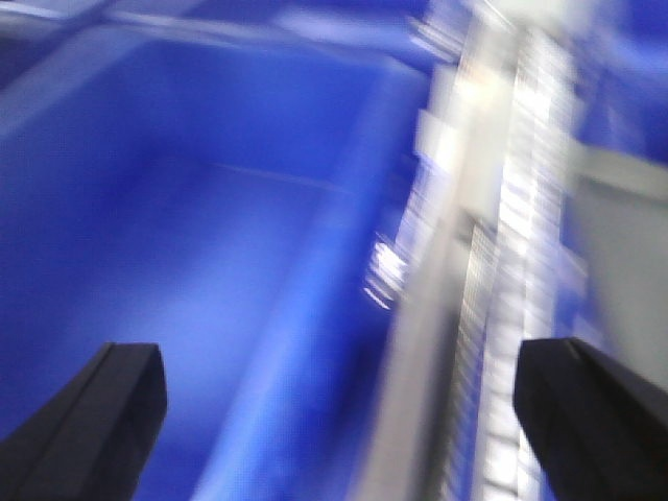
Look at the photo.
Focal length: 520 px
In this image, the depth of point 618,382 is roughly 0.09 meters.
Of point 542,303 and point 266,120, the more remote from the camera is point 266,120.
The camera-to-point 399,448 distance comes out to 0.35 meters.
